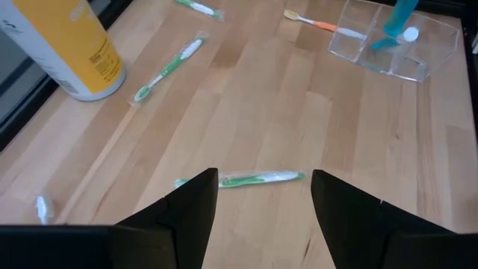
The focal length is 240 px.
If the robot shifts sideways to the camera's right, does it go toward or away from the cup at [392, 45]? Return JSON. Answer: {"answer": "toward"}
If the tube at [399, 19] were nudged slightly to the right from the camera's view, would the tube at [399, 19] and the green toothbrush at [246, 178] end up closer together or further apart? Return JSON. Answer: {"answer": "further apart"}
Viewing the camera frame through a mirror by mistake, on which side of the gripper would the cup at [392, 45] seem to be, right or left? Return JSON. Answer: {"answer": "left"}
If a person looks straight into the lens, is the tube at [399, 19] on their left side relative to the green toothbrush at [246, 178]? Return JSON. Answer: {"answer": "yes"}
